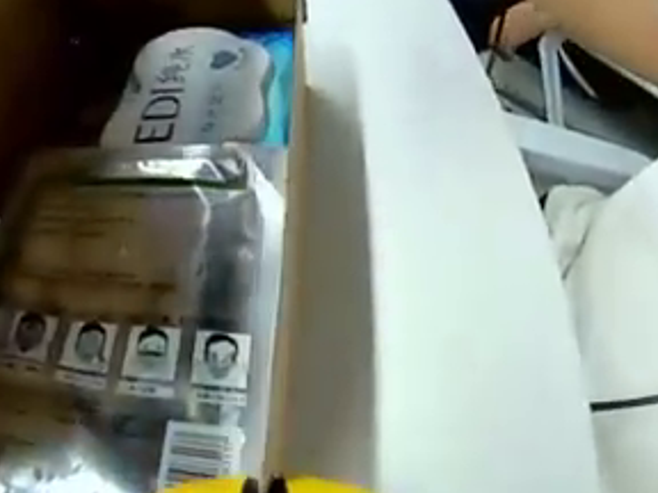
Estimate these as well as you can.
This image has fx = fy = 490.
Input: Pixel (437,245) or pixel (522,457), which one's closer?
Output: pixel (522,457)
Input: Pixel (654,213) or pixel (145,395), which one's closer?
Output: pixel (145,395)
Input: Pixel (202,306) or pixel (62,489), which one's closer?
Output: pixel (62,489)
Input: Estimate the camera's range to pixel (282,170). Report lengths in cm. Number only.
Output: 18.2
